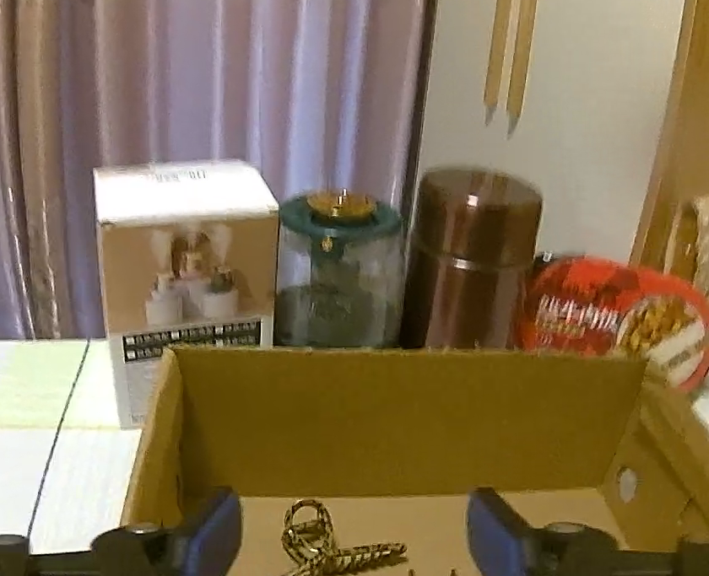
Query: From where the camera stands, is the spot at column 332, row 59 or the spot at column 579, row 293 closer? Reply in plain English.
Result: Between the spot at column 332, row 59 and the spot at column 579, row 293, the one that comes first in depth is the spot at column 579, row 293.
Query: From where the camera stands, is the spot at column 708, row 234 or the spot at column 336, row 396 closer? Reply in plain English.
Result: Between the spot at column 708, row 234 and the spot at column 336, row 396, the one that comes first in depth is the spot at column 336, row 396.
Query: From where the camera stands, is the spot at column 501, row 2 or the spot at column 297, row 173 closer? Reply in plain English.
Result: Between the spot at column 501, row 2 and the spot at column 297, row 173, the one that comes first in depth is the spot at column 501, row 2.
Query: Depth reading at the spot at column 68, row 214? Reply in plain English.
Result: The distance from the camera to the spot at column 68, row 214 is 1297 millimetres.
